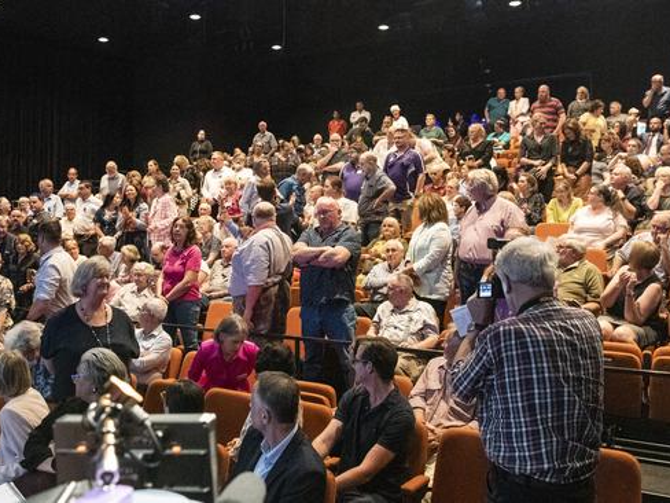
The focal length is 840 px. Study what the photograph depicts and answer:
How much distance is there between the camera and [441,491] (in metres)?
3.25

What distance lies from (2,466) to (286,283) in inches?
79.8

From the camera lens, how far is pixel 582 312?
2.49m

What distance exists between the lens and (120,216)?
32.8 feet

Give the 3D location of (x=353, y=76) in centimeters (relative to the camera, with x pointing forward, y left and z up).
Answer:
(1797, -39, 374)

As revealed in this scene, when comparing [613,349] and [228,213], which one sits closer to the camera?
[613,349]

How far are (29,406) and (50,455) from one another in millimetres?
322

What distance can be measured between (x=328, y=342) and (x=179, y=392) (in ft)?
4.83

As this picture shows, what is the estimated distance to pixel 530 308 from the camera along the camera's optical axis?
7.99ft

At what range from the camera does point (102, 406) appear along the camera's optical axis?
114 centimetres

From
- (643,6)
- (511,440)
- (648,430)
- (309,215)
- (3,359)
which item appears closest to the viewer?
(511,440)

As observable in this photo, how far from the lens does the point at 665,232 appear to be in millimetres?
5820

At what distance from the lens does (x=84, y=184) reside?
11123 mm

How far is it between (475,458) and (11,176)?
14.0 m

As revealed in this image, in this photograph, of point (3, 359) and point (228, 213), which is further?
point (228, 213)

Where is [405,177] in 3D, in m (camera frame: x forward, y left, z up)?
(8.97, -0.75, 0.78)

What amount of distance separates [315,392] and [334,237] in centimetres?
113

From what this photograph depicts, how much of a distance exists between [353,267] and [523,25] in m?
12.0

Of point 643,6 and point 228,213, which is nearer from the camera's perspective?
point 228,213

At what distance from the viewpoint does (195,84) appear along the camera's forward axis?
17.0 m

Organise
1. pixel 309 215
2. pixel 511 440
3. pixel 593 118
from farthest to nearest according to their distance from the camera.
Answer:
pixel 593 118 > pixel 309 215 > pixel 511 440

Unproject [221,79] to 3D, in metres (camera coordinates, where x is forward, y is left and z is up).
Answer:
(17.39, 2.36, 3.59)

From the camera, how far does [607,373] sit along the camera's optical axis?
172 inches
